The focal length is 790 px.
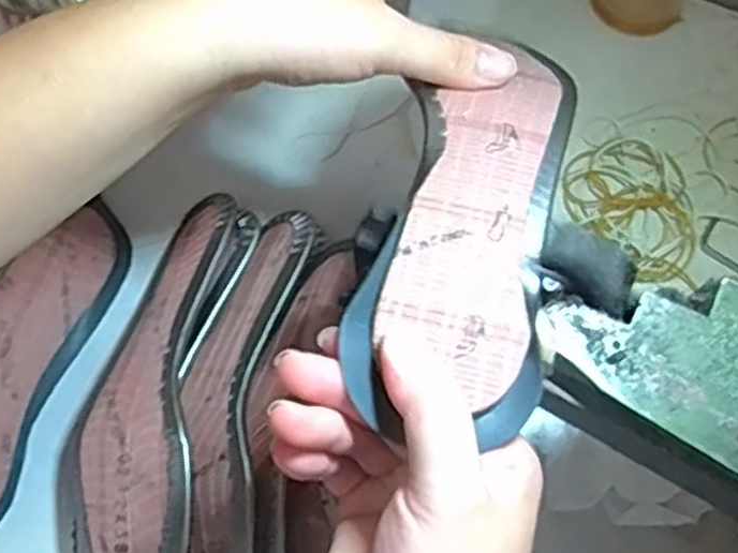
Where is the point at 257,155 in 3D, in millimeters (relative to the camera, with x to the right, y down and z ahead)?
(-71, -78, 515)

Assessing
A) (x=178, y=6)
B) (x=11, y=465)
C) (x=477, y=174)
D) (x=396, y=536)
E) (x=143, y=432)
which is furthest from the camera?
(x=11, y=465)

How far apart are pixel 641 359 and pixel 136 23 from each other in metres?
0.208

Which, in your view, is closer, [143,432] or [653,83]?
[143,432]

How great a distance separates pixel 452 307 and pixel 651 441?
0.289 feet

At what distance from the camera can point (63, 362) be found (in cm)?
47.0

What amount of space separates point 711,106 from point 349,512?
1.239 ft

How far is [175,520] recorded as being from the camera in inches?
14.90

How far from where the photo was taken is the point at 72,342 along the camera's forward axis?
0.472 metres

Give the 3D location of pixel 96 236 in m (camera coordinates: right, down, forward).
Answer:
(-0.160, -0.024, 0.473)

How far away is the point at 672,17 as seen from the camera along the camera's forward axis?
20.67 inches

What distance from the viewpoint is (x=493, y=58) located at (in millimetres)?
323

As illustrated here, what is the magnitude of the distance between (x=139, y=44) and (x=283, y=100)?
257 mm

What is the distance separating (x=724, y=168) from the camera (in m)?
0.496

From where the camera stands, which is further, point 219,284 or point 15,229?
point 219,284

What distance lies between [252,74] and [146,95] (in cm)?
3.8

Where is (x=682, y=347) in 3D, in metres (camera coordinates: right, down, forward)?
(0.112, 0.026, 0.278)

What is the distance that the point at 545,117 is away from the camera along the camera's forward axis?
319 mm

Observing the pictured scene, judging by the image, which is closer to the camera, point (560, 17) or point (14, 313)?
point (14, 313)

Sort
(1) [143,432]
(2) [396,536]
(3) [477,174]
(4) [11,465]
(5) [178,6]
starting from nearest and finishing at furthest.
(2) [396,536] → (5) [178,6] → (3) [477,174] → (1) [143,432] → (4) [11,465]

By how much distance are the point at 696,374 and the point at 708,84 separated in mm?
313

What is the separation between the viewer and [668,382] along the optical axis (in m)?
0.274

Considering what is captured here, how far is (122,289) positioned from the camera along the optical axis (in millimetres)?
491
